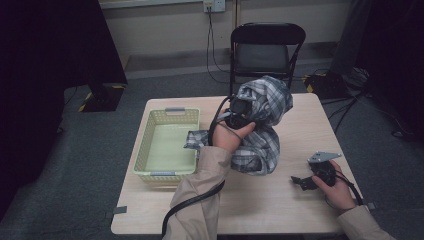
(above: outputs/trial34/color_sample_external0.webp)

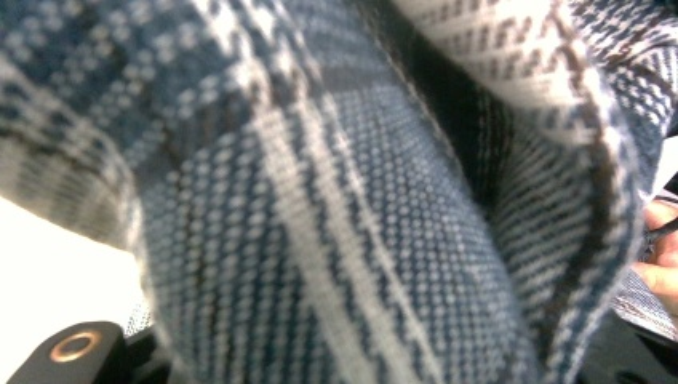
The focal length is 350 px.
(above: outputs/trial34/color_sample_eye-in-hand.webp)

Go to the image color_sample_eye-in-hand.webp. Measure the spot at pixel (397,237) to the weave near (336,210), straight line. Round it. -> 0.01 m
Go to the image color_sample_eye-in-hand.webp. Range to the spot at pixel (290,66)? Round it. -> 0.05 m
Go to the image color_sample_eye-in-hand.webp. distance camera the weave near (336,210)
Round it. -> 0.05 m
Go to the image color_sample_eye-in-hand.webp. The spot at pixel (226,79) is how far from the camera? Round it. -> 0.05 m
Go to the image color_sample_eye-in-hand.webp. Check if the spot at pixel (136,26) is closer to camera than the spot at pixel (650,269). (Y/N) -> Y
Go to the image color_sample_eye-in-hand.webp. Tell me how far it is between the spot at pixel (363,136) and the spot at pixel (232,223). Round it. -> 0.02 m
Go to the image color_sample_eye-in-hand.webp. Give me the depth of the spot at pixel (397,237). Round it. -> 0.05 m
